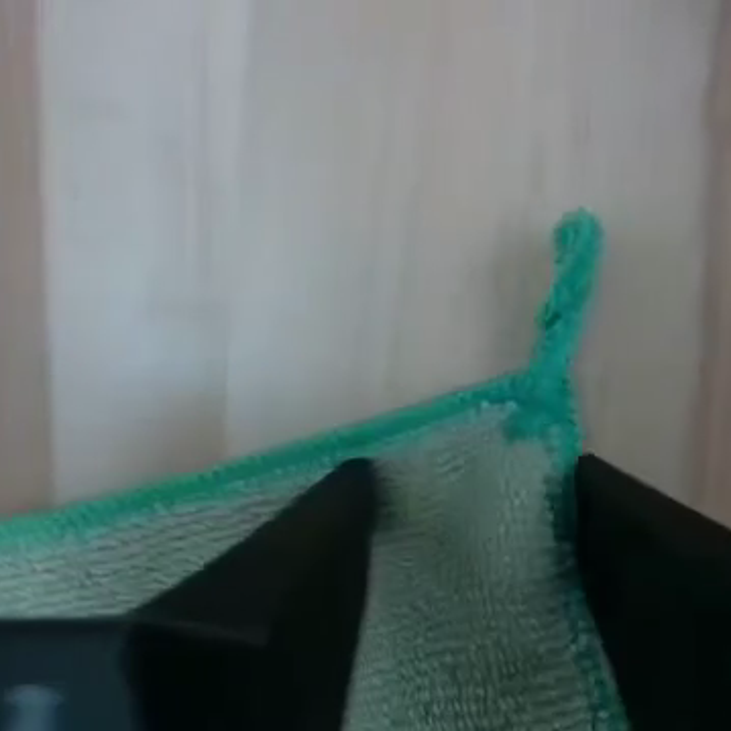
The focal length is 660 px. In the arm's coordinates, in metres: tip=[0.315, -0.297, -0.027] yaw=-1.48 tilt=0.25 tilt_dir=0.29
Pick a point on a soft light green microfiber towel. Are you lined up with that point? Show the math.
Soft light green microfiber towel: at (483, 660)
Spot straight below the gripper: (466, 488)
Error right in the image: about 0.003 m
Error up in the image: about -0.026 m
Image right, in the arm's axes = (cos(yaw), sin(yaw)) = (cos(-1.48), sin(-1.48)) = (0.091, -0.996)
Image up, in the arm's axes = (-sin(yaw), cos(yaw)) = (0.996, 0.091)
Move = error right * image right + error up * image up = 0.003 * (0.091, -0.996) + (-0.026) * (0.996, 0.091) = (-0.026, -0.005) m
Goal = tip + move = (0.315, -0.297) + (-0.026, -0.005) = (0.289, -0.302) m
Length of the move = sqrt((-0.026)^2 + (-0.005)^2) = 0.026 m
Lined up (within 0.02 m)? 0.026 >= 0.02, so no
